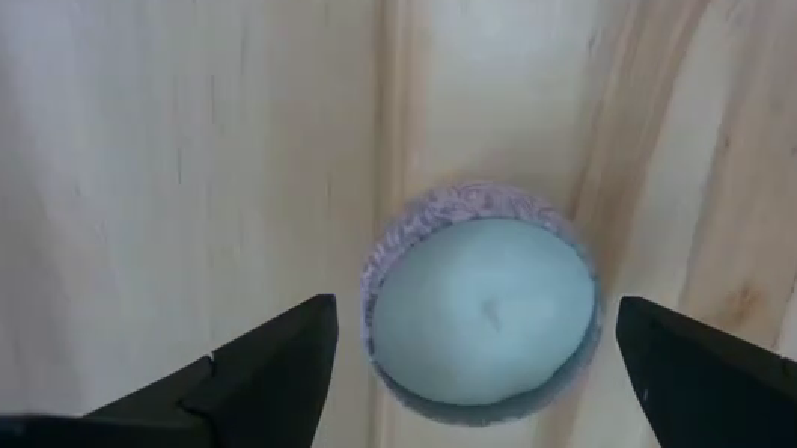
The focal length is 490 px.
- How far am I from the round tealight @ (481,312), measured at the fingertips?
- 0.007m.
